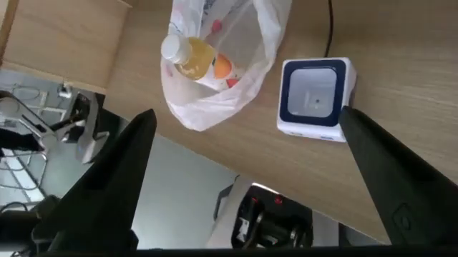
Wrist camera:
The vertical direction in the picture that takes the bottle to the bag located at (240, 25) is up.
Along the camera's depth axis, the white lid relative to the bag located at (240, 25) is closer.
Seen from the camera, the offset of the white lid located at (175, 46) from the bottle located at (202, 64) is 35 mm left, 17 mm up and 29 mm back.
